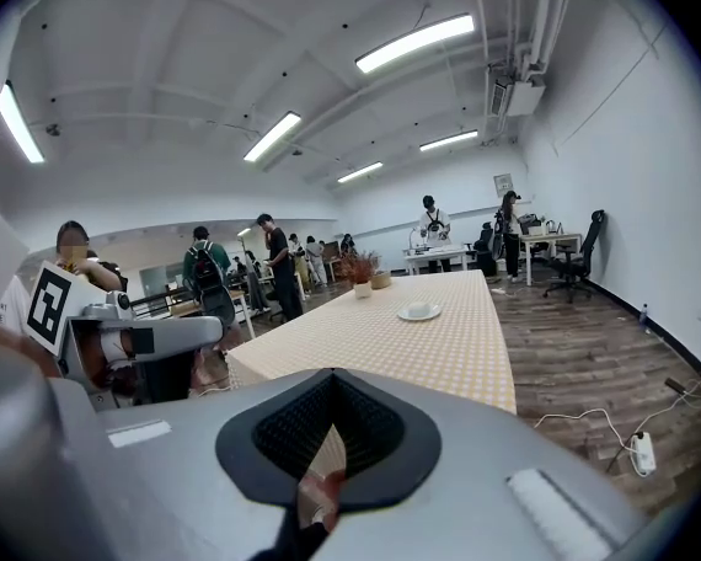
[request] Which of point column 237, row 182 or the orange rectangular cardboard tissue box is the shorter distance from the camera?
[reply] Not in the image.
